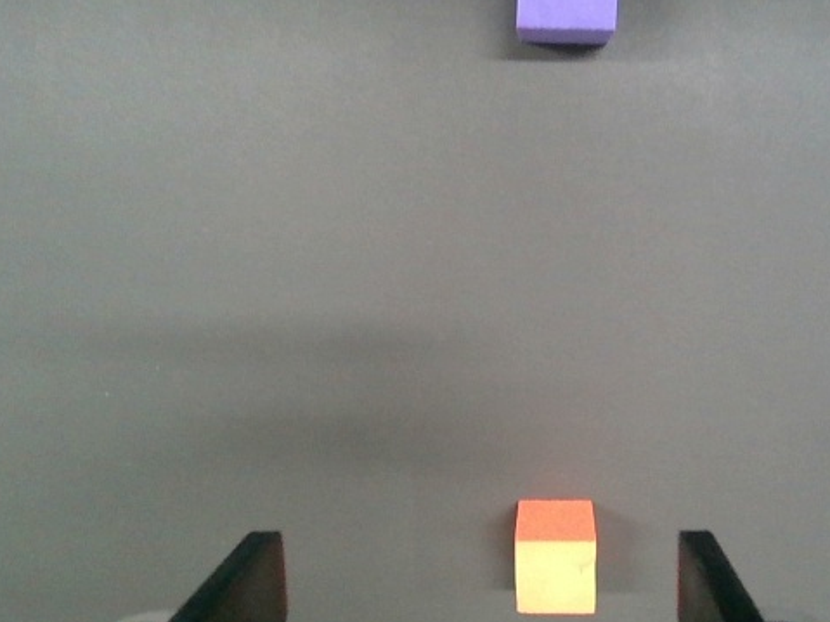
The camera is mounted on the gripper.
Query: Locate the orange block and estimate the distance from the camera (metres).
Result: (555, 553), 0.50 metres
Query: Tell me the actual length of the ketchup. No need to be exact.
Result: The camera can't see the ketchup from here.
